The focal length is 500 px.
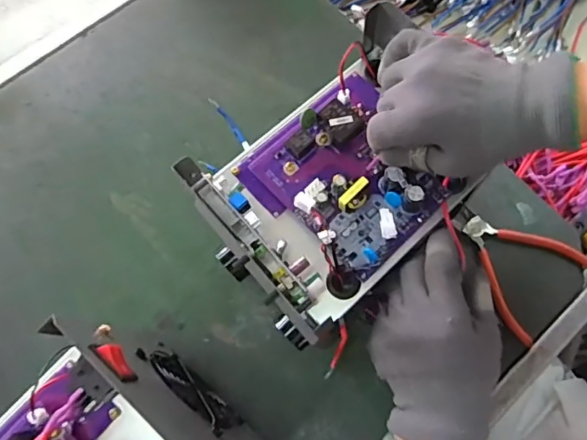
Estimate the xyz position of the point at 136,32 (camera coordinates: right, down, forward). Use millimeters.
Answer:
(-183, -226, 625)

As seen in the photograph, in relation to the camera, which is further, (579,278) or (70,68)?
(70,68)

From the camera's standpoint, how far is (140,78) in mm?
607

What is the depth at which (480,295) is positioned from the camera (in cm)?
36.2

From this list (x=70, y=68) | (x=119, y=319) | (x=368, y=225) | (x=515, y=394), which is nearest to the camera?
(x=368, y=225)

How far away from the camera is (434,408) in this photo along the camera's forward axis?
1.099 ft

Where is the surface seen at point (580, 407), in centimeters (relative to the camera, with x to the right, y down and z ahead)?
(33.1, 21.5, 55.0)

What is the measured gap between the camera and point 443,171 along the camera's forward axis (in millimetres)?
331

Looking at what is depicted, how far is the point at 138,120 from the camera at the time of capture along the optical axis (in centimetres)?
58.7

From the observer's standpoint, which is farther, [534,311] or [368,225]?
[534,311]

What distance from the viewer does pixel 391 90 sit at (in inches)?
12.83

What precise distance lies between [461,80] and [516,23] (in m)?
0.45

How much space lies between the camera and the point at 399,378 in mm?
352

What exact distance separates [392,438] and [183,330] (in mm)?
240

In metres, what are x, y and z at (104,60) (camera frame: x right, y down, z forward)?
(-0.216, -0.187, 0.613)

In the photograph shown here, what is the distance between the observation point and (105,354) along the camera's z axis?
1.092 ft

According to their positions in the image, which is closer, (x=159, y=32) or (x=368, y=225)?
(x=368, y=225)

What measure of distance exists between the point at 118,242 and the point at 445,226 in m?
0.34

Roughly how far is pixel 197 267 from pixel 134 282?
6.4cm

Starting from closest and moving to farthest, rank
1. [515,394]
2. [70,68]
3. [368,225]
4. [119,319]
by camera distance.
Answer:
[368,225]
[515,394]
[119,319]
[70,68]

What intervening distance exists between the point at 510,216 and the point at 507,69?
0.786 ft

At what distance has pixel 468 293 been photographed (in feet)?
1.19

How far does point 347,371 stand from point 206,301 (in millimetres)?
158
